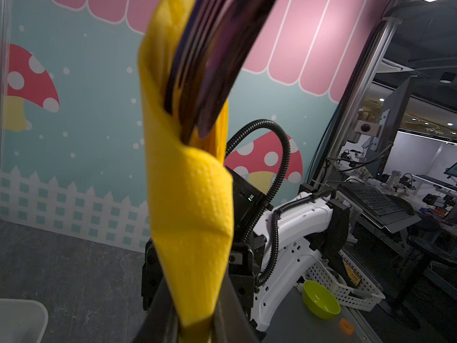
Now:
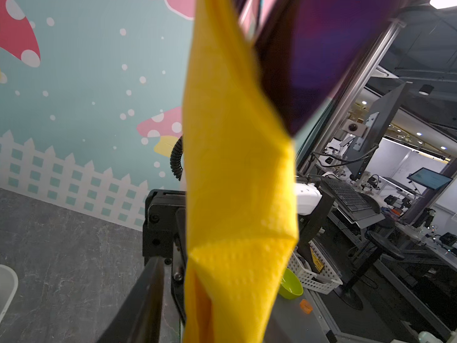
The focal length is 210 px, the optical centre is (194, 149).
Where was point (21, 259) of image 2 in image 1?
[50, 294]
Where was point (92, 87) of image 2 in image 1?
[106, 123]
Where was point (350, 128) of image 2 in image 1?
[362, 129]
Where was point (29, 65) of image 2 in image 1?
[50, 111]
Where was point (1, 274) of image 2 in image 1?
[32, 310]
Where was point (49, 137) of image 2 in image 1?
[71, 174]
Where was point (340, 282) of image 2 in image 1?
[382, 296]
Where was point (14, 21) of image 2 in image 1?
[36, 75]
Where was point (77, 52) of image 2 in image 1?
[90, 94]
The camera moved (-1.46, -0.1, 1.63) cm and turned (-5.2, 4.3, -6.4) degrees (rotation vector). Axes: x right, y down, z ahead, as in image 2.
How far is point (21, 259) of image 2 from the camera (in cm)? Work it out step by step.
In image 1: (50, 294)
Lens distortion: small, but non-square pixels can throw off triangulation
Depth by eye ≈ 48.8 cm
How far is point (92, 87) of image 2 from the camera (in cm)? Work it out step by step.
In image 1: (106, 123)
Lens distortion: small
Without the rotation = (106, 123) rotated by (5.2, -4.3, 6.4) degrees = (90, 91)
Shift in y = 91 - 87 = 4 px, too small to triangulate
Depth by eye ≈ 59.3 cm
